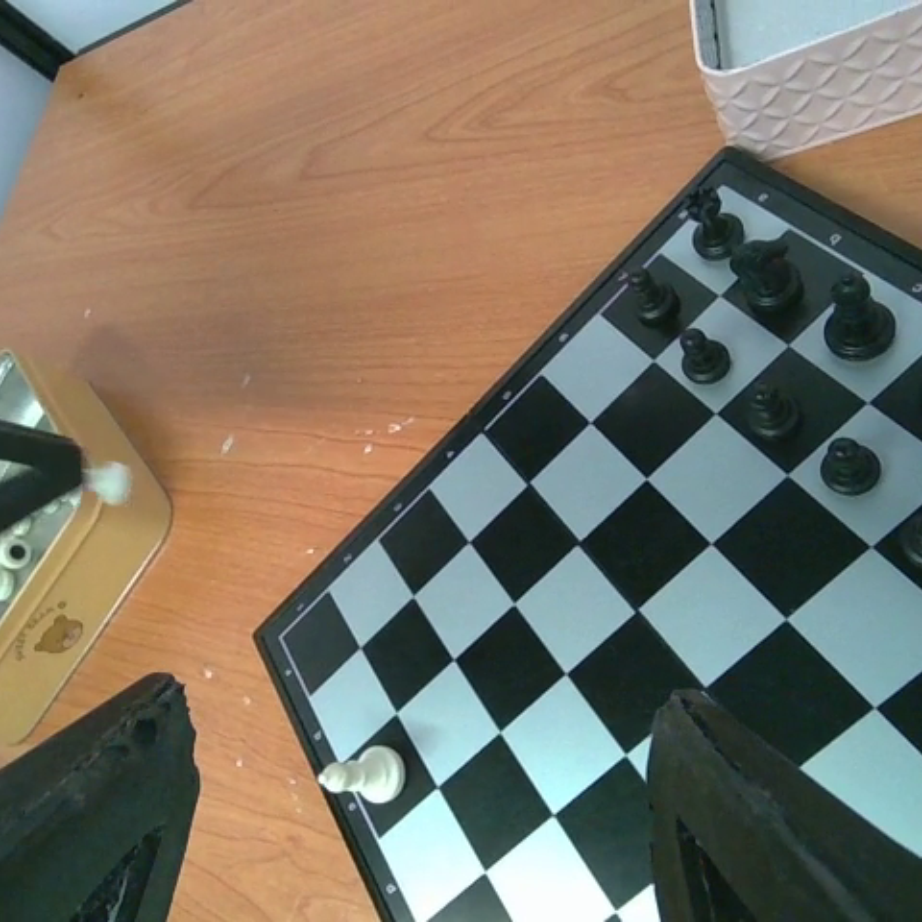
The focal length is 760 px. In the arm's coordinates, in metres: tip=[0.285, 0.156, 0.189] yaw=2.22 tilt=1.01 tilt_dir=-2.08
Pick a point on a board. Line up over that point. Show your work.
Board: at (600, 548)
Spot straight below the gripper: (730, 744)
Gap right in the image ≈ -0.033 m
Gap up in the image ≈ 0.065 m
Image right, in the arm's axes = (cos(yaw), sin(yaw)) = (cos(2.22), sin(2.22)) = (-0.605, 0.797)
Image up, in the arm's axes = (-sin(yaw), cos(yaw)) = (-0.797, -0.605)
Move = gap right · image right + gap up · image up = -0.033 · (-0.605, 0.797) + 0.065 · (-0.797, -0.605) = (-0.032, -0.066) m
New position = tip + move = (0.285, 0.156) + (-0.032, -0.066) = (0.253, 0.090) m
Length of the move = √((-0.032)² + (-0.066)²) = 0.073 m
Lined up before the move (within 0.02 m)? 0.073 ≥ 0.02, so no
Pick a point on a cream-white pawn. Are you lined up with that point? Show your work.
Cream-white pawn: at (373, 776)
Spot straight below the gripper: (730, 744)
Gap right in the image ≈ -0.121 m
Gap up in the image ≈ -0.007 m
Image right, in the arm's axes = (cos(yaw), sin(yaw)) = (cos(2.22), sin(2.22)) = (-0.605, 0.797)
Image up, in the arm's axes = (-sin(yaw), cos(yaw)) = (-0.797, -0.605)
Move = gap right · image right + gap up · image up = -0.121 · (-0.605, 0.797) + (-0.007) · (-0.797, -0.605) = (0.079, -0.092) m
New position = tip + move = (0.285, 0.156) + (0.079, -0.092) = (0.364, 0.064) m
Length of the move = √(0.079² + (-0.092)²) = 0.121 m
Lined up (within 0.02 m)? 0.121 ≥ 0.02, so no
